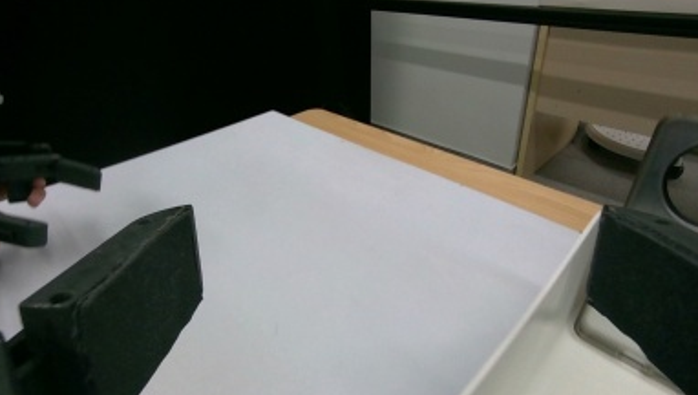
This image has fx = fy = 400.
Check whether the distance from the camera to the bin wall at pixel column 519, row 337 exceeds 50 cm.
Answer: no
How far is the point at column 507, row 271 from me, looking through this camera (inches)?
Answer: 13.9 in, roughly.
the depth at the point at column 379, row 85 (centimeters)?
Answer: 184.7 cm, roughly.
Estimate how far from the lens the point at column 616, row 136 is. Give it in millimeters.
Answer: Roughly 1705 mm from the viewpoint.
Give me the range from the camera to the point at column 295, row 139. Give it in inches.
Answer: The camera is 24.5 in from the point at column 295, row 139.
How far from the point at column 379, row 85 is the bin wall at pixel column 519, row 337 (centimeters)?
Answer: ~175.7 cm
